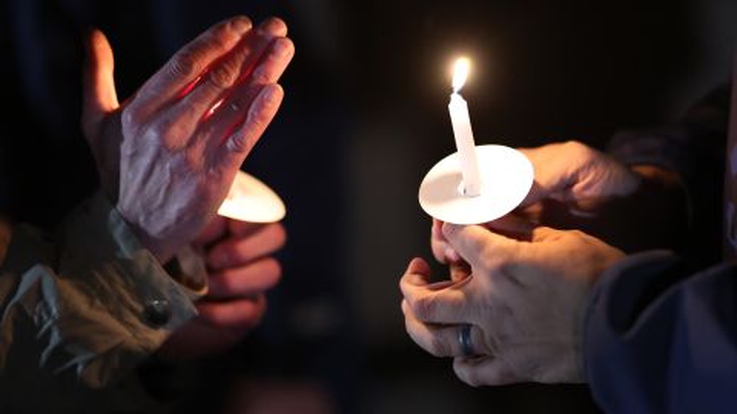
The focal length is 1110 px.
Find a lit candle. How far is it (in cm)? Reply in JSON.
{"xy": [464, 132], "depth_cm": 74.6}
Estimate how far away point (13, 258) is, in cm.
87.3
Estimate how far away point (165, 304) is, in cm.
88.6
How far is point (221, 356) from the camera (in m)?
1.08
